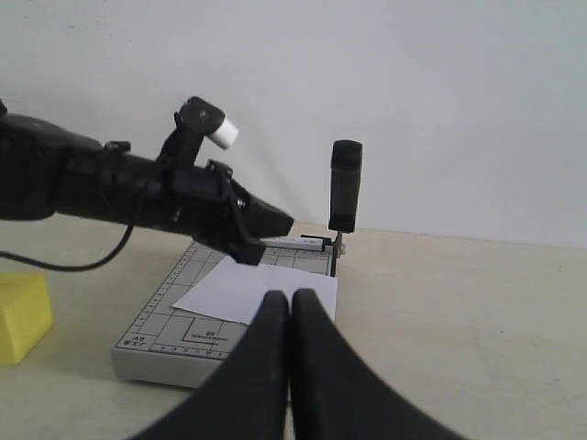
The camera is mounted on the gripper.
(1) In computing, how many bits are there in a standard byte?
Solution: There are eight bits in a standard byte.
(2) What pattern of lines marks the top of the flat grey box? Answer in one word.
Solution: Grid
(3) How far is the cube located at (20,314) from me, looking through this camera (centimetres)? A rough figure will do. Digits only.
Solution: 42
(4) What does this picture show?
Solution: A black robot arm reaches over a flat grey box with a sheet of white paper on it, with a yellow block at the left and a black upright object behind, all on a light tabletop.
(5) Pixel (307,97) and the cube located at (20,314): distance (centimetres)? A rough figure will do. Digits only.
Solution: 43
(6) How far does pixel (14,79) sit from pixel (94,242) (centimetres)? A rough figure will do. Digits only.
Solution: 30
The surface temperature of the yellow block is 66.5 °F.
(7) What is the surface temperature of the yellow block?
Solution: The surface temperature of the yellow block is 66.5 °F.
